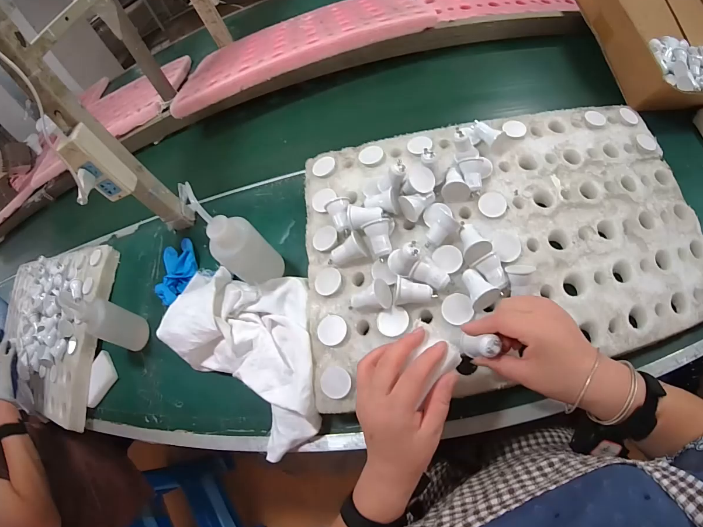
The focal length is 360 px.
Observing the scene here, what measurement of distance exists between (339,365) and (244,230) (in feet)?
0.63

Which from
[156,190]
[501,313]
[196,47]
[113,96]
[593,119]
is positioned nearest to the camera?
[501,313]

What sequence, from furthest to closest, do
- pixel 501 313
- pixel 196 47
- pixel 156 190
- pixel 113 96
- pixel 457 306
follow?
pixel 196 47, pixel 113 96, pixel 156 190, pixel 457 306, pixel 501 313

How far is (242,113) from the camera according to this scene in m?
0.70

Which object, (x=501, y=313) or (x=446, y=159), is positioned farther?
(x=446, y=159)

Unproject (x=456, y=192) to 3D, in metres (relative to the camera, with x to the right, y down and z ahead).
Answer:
(0.130, -0.087, 0.426)

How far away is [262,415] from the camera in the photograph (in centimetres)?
42.4

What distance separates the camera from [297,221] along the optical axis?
53.0 cm

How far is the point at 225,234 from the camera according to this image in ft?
1.31

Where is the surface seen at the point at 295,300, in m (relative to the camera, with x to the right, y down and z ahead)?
(-0.070, 0.046, 0.445)

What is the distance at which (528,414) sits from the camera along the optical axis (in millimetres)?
347

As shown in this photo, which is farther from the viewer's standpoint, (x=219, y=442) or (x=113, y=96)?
(x=113, y=96)

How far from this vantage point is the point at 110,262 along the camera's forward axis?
0.59 m

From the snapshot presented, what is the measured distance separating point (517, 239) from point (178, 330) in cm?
44.1

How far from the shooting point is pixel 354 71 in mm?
674

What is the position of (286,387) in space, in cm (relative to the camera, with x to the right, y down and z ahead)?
(-8.0, 15.0, 40.9)

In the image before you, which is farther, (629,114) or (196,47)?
(196,47)

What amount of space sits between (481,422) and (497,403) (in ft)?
0.09

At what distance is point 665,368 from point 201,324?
1.962ft

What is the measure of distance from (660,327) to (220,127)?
0.84m

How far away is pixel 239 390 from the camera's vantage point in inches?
17.57

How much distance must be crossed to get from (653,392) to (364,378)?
10.94 inches

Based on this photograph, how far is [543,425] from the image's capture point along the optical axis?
1.286 ft
